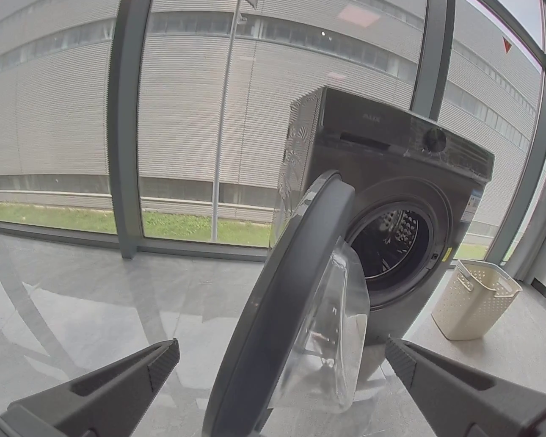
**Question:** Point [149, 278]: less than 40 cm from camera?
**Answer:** nope

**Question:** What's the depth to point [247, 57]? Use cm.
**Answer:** 88.3 cm

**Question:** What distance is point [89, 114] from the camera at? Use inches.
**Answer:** 34.5 in

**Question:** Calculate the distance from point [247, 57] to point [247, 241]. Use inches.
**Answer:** 37.3 in

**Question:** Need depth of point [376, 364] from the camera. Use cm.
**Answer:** 69.9 cm

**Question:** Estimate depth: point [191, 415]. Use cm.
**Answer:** 46.8 cm

